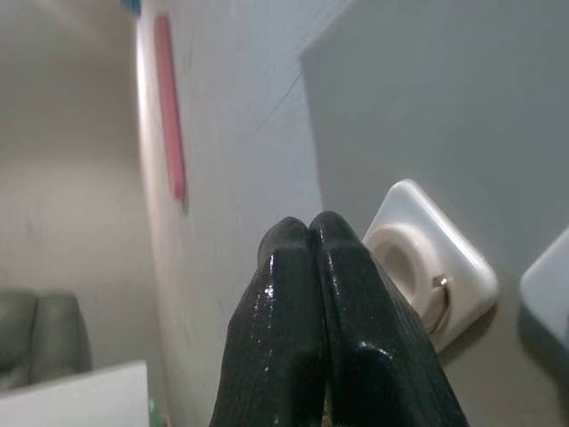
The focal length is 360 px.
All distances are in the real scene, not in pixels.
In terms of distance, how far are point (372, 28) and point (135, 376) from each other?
40.27 inches

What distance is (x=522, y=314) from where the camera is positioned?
0.081m

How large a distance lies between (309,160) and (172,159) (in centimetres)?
40.0

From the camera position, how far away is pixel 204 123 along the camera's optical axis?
38.3 centimetres

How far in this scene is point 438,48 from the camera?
9.8cm

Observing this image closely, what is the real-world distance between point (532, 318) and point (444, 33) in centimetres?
7.4

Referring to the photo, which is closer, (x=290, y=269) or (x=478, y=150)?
(x=290, y=269)

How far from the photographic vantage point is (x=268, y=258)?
71 millimetres

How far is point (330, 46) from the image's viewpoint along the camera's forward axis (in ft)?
0.497

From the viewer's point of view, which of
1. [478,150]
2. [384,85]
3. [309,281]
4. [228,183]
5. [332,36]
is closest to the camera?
[309,281]

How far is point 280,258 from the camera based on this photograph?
0.069 metres

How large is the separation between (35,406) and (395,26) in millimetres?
1081

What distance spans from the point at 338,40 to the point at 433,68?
5.7 cm

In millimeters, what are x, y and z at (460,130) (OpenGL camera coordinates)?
(46, 21, -93)

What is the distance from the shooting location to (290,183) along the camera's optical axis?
20.4 centimetres

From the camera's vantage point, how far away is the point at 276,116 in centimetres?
21.2

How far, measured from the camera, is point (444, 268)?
0.095m

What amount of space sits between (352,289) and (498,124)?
0.054 meters

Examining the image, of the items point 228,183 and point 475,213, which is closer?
point 475,213

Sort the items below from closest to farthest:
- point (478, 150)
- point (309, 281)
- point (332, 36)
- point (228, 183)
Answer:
point (309, 281), point (478, 150), point (332, 36), point (228, 183)

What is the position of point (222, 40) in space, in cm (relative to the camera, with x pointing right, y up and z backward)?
(-4.9, 13.7, -29.0)

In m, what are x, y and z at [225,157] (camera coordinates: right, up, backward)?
(-0.053, 0.048, -0.327)

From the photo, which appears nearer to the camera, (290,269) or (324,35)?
(290,269)
